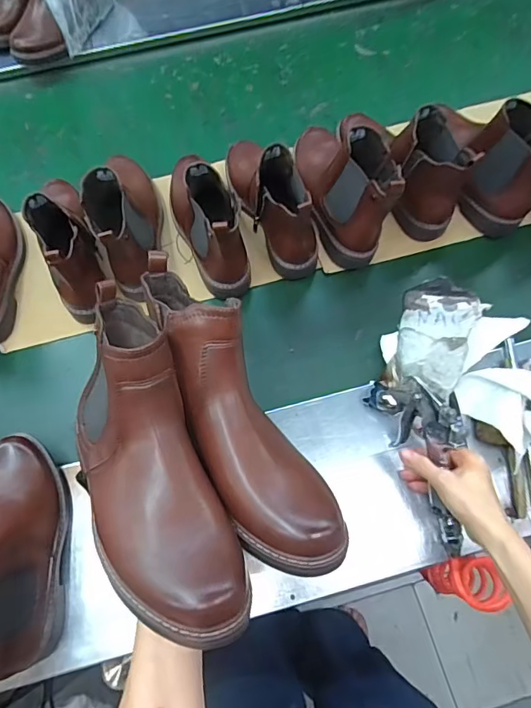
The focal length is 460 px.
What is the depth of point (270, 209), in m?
0.65
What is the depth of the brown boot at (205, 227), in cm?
68.5
